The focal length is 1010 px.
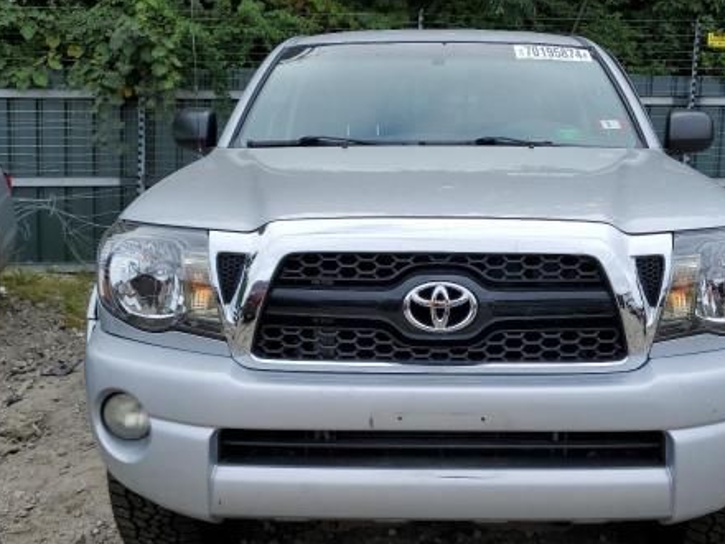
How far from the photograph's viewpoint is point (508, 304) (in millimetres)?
2490

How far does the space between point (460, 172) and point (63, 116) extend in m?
7.12

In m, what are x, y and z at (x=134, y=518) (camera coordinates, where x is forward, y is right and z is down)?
(3.04, -0.68, 0.74)

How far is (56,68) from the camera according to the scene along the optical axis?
9.35 metres

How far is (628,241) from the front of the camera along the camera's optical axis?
8.31 feet

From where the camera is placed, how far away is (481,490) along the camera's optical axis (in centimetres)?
245

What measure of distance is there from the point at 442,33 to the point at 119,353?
2444 millimetres

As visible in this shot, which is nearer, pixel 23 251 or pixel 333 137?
pixel 333 137

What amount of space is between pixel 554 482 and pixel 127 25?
7.52m

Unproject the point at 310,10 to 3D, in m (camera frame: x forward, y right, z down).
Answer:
(10.72, -0.54, -2.73)

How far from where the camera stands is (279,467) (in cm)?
252

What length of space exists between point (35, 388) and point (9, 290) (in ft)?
9.05

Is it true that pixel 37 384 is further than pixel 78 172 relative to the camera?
No

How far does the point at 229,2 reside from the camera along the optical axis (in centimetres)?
1031

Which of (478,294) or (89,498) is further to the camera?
(89,498)

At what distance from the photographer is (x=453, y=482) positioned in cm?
245

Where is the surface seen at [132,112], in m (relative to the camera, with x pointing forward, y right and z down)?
(9.40, -2.09, -1.44)

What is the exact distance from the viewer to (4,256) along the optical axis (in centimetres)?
677

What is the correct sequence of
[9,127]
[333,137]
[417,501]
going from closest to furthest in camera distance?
[417,501]
[333,137]
[9,127]

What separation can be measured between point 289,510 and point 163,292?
66cm

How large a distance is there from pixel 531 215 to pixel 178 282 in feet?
3.06

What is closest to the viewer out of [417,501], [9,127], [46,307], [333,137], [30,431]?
[417,501]

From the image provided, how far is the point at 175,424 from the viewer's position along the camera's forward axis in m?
2.57
